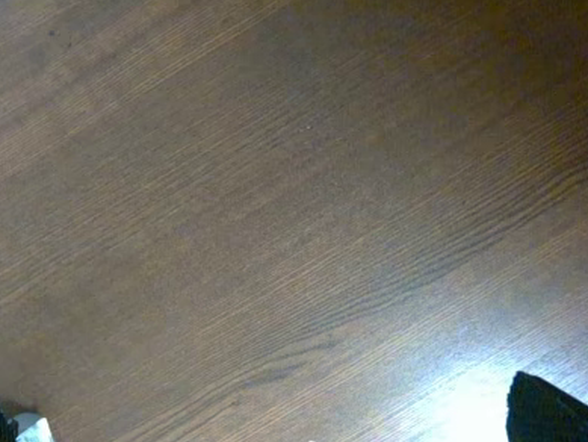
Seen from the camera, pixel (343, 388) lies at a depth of 418 millimeters.
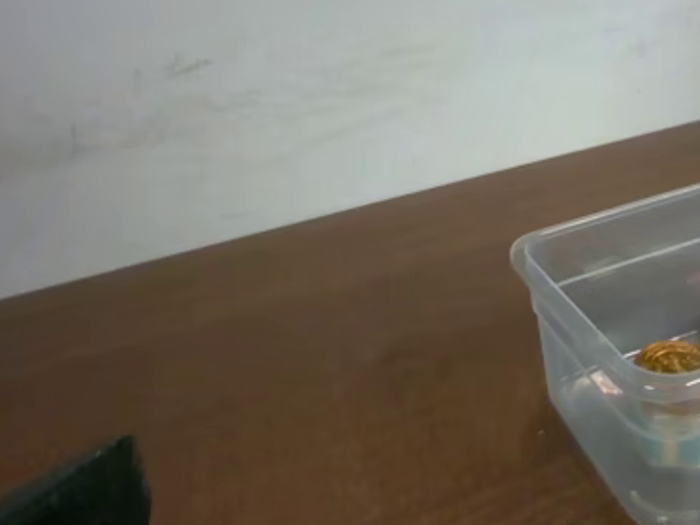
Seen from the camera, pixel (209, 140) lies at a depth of 601 millimeters.
